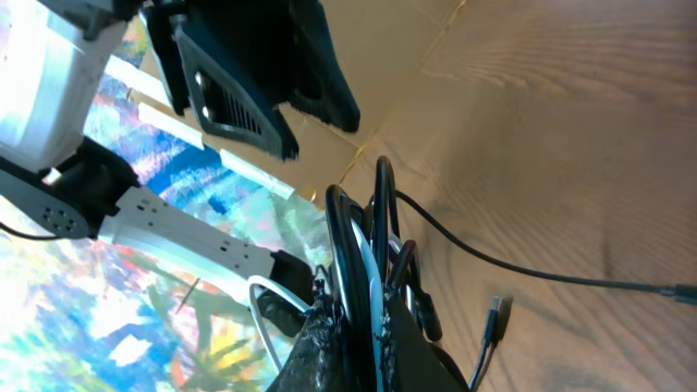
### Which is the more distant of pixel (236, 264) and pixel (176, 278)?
pixel (176, 278)

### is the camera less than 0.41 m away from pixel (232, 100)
yes

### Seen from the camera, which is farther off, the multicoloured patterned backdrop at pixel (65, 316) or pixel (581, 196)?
multicoloured patterned backdrop at pixel (65, 316)

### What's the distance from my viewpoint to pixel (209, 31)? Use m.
0.175

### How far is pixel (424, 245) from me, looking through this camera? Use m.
0.485

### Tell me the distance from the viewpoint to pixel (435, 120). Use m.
0.667

